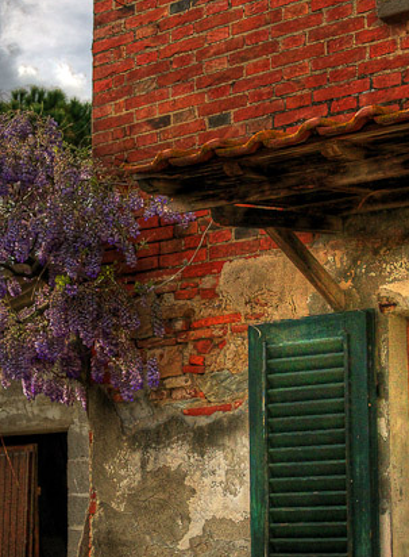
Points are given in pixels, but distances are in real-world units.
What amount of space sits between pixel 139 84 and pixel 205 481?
2.15m

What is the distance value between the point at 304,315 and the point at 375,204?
601mm

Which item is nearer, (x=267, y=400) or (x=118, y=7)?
(x=267, y=400)

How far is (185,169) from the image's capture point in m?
4.29

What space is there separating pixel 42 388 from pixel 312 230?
180 cm

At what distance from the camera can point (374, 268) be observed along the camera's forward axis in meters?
4.84

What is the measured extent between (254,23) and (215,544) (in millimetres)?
2560

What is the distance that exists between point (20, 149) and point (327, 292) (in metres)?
2.06

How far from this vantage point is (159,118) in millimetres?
5671

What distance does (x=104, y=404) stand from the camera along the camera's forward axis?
18.2ft

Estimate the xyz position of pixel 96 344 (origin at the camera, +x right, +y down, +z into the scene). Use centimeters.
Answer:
(-54, 33, 535)

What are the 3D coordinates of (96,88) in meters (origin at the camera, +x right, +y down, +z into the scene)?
(-0.60, -1.04, 5.95)

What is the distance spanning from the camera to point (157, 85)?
5.71 m

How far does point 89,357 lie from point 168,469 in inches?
28.7

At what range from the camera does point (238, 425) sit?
509 cm

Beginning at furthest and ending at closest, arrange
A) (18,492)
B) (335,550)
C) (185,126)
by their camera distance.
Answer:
(18,492), (185,126), (335,550)

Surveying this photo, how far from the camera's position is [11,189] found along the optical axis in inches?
231

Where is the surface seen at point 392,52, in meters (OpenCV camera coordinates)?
(0.84, -1.02, 4.98)

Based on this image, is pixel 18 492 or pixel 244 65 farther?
pixel 18 492

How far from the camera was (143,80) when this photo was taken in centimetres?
577

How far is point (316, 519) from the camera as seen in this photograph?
4.69 metres

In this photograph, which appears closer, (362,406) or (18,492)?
(362,406)

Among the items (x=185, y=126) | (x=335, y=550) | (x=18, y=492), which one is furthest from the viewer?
(x=18, y=492)
